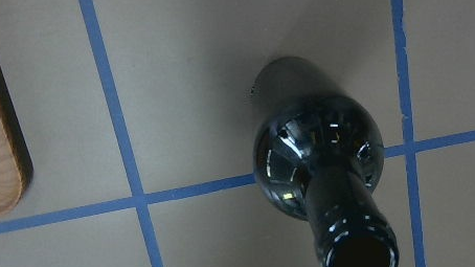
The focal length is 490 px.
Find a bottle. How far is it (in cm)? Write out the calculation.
Location: (319, 146)
Endpoints: (260, 184), (382, 167)
Apparent size = √((382 - 260)² + (184 - 167)²) = 123 px
Real size ≈ 6.7 cm
Depth = focal length × real size / apparent size = 490 × 6.7 / 123 = 26.7 cm
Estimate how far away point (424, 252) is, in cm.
46.6
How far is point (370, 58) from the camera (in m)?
0.406
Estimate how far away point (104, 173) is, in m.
0.412
